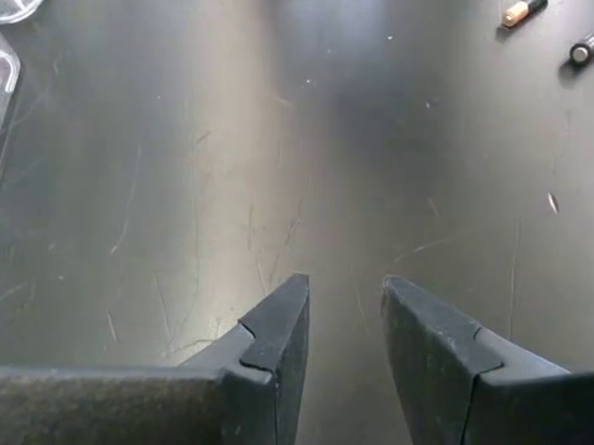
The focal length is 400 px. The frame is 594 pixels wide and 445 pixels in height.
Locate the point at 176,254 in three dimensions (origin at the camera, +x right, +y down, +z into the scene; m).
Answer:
(-0.065, 0.017, 0.218)

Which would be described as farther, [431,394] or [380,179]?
[380,179]

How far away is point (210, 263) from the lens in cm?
21.4

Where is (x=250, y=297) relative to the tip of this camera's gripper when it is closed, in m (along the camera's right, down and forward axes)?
(-0.037, 0.018, 0.096)

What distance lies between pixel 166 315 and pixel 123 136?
0.120 metres

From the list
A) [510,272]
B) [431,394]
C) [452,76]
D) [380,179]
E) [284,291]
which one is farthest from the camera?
[452,76]

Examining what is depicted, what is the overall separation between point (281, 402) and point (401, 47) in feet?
0.849

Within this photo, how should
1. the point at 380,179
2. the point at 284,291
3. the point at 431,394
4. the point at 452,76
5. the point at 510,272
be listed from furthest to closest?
1. the point at 452,76
2. the point at 380,179
3. the point at 510,272
4. the point at 284,291
5. the point at 431,394

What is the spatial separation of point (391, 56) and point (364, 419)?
22.0cm

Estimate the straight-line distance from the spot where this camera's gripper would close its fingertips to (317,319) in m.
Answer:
0.093

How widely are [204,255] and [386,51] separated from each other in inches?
7.03

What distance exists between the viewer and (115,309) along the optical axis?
208mm

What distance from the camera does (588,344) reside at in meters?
0.184

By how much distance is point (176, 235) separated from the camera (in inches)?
8.76

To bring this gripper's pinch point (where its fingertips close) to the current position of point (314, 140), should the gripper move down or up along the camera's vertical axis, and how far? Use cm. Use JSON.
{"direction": "up", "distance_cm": 6.9}

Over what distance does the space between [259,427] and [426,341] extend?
35 mm

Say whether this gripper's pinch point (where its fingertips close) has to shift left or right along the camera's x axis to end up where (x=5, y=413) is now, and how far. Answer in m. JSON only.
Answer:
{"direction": "left", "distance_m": 0.040}

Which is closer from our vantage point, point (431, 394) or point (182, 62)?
point (431, 394)

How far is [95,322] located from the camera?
0.675 ft

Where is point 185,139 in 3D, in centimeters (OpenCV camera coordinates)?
(-6.9, -5.1, 24.8)

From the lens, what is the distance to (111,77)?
274mm

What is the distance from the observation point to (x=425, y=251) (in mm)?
208

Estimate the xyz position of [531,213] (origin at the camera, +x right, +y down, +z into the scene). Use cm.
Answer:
(12.7, -0.5, 21.2)

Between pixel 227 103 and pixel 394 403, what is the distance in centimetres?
19.8

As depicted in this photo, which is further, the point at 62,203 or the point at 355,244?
the point at 62,203

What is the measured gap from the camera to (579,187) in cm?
21.7

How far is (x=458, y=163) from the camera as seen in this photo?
228 mm
